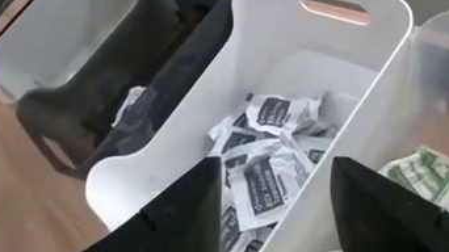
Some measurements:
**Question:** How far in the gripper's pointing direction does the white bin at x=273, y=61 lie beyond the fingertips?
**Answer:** Something like 0.237 m.

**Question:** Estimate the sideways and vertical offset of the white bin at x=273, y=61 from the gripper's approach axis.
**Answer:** Shift 0.015 m right and 0.037 m down.

